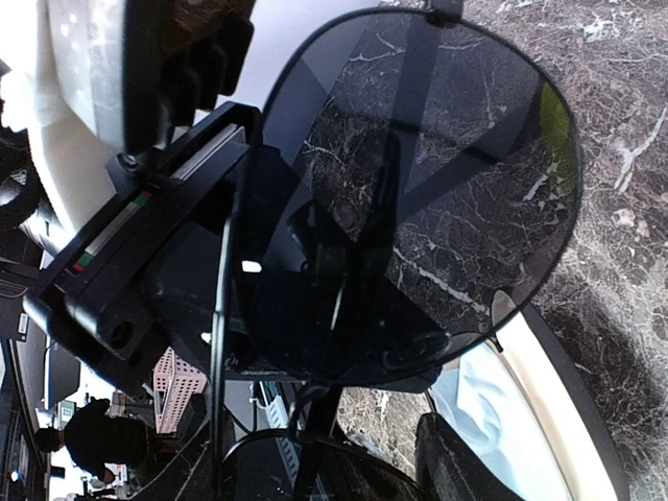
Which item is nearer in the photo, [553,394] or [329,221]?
[329,221]

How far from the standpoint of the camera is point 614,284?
169mm

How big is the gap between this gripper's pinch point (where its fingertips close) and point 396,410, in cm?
23.2

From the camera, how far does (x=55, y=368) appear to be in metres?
0.750

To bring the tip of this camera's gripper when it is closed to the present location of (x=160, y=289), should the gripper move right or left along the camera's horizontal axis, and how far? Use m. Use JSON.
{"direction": "left", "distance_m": 0.037}

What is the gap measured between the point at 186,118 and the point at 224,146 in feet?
0.138

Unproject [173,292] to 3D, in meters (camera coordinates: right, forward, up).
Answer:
(-0.033, 0.074, -0.009)

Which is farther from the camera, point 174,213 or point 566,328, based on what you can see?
point 566,328

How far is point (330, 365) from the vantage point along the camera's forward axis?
0.085 meters

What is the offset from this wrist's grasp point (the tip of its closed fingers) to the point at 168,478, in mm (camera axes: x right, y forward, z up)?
(-33, -34, 5)

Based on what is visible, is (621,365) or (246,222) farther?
(621,365)

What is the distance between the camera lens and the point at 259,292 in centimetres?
8.1

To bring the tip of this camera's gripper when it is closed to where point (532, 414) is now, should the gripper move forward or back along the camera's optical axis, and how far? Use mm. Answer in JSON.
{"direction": "forward", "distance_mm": 89}

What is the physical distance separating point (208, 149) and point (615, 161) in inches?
9.55

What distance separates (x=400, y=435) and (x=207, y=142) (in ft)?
0.935

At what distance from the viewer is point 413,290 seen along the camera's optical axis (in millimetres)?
81

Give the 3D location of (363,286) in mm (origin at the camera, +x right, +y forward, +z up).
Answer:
(9, 81, -8)

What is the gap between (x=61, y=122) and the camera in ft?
0.202

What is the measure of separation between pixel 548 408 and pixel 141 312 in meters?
0.229

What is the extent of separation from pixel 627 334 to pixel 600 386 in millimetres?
35

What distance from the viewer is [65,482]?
6.297 ft

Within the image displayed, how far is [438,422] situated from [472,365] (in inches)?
6.34

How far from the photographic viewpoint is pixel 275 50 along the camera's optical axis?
0.512 metres

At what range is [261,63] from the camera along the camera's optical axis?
52.3 cm

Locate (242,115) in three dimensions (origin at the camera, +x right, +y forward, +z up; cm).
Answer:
(-2.9, 12.0, 4.9)

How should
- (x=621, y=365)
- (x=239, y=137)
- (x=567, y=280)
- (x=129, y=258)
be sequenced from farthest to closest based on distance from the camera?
(x=567, y=280)
(x=621, y=365)
(x=239, y=137)
(x=129, y=258)

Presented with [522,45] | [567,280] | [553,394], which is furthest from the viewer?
[522,45]
